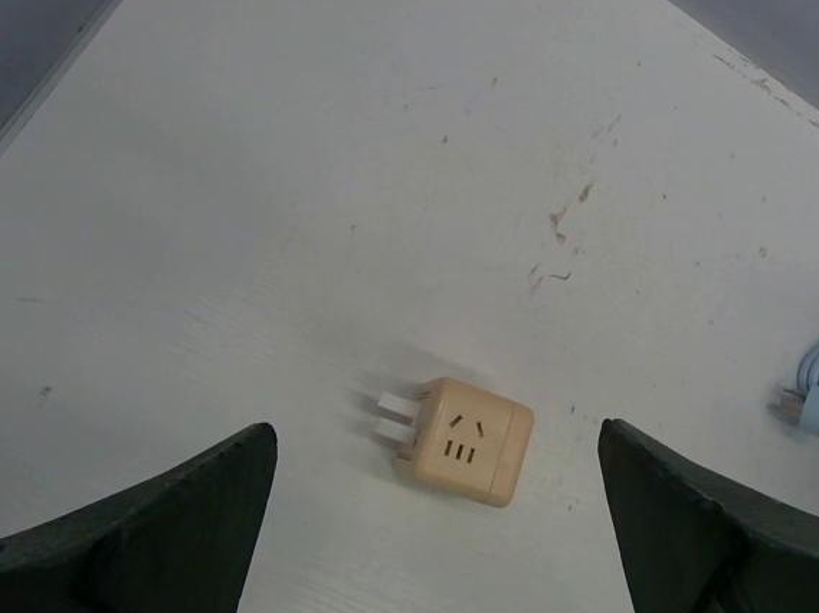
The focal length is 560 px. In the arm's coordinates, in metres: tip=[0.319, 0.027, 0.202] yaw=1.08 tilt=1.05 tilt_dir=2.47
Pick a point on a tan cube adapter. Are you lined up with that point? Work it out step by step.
Tan cube adapter: pixel (462, 435)
Spot straight below the gripper: (356, 432)
Error right in the picture ≈ 0.048 m
Error up in the picture ≈ -0.001 m
Picture right, in the arm's axes = (cos(yaw), sin(yaw)) = (cos(1.08), sin(1.08)) = (0.471, 0.882)
Picture up, in the arm's axes = (-sin(yaw), cos(yaw)) = (-0.882, 0.471)
Move = error right × picture right + error up × picture up = 0.048 × (0.471, 0.882) + (-0.001) × (-0.882, 0.471) = (0.023, 0.042) m
Target = tip + move = (0.319, 0.027) + (0.023, 0.042) = (0.342, 0.069) m
Distance to move = √(0.023² + 0.042²) = 0.048 m
Lined up (within 0.02 m)? 0.048 ≥ 0.02, so no
